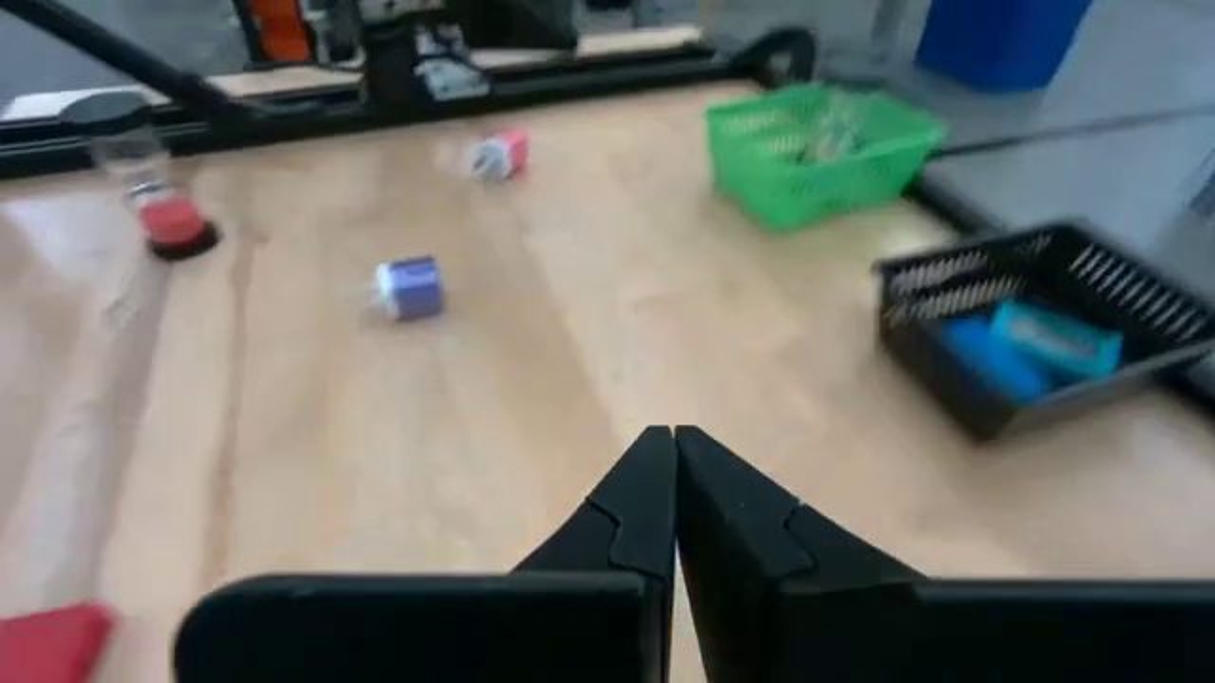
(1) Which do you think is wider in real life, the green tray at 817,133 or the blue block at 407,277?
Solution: green tray
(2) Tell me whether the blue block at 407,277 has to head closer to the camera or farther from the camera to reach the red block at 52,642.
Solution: closer
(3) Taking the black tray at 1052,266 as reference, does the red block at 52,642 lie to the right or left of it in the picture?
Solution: left
